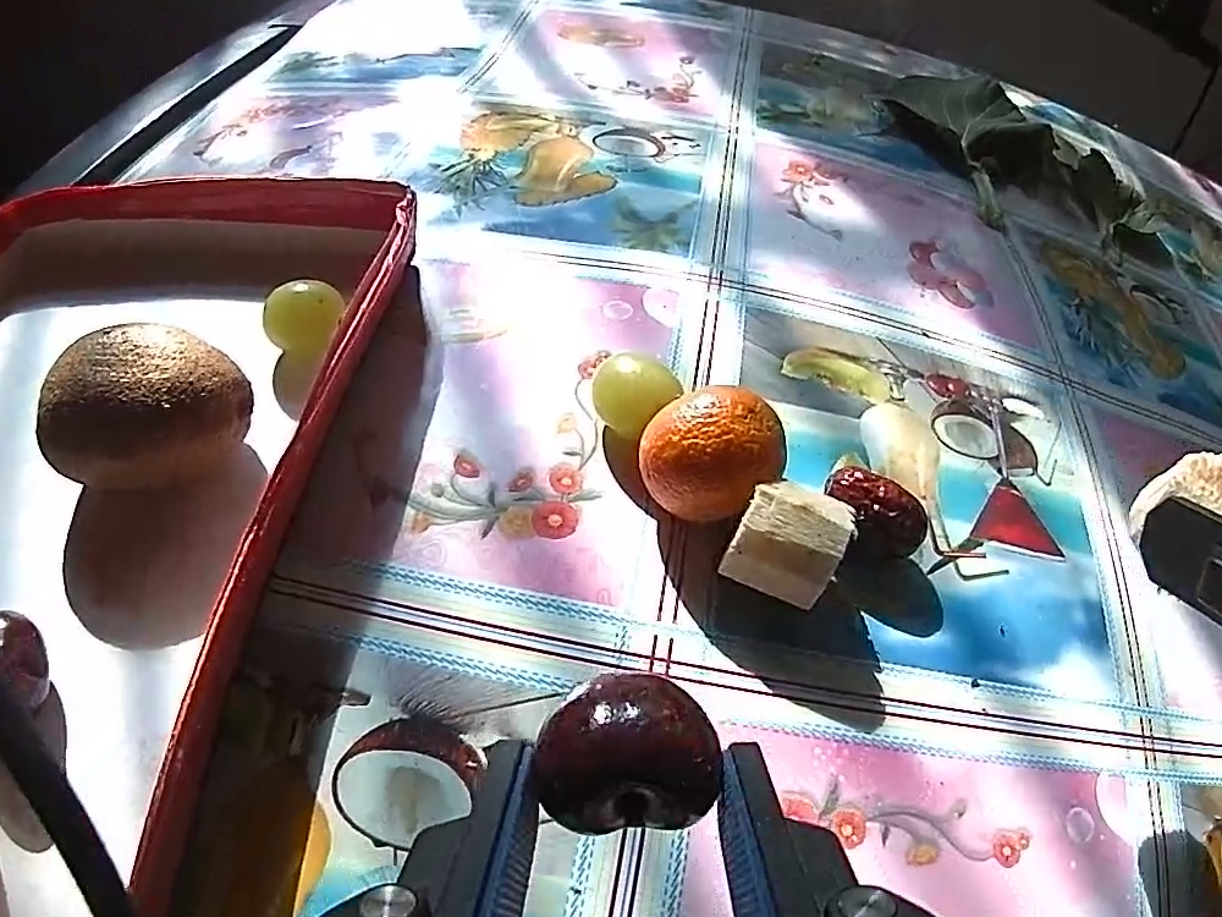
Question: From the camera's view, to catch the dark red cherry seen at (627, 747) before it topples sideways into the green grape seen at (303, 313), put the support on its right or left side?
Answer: Left.

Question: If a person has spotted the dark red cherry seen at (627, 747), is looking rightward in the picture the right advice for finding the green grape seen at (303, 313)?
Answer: No.

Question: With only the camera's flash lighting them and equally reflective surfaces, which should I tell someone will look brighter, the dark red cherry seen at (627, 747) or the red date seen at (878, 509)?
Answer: The dark red cherry.

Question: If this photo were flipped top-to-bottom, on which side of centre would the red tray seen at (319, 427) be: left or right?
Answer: Left.

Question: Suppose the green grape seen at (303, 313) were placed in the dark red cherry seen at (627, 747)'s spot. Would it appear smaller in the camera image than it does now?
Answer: No.

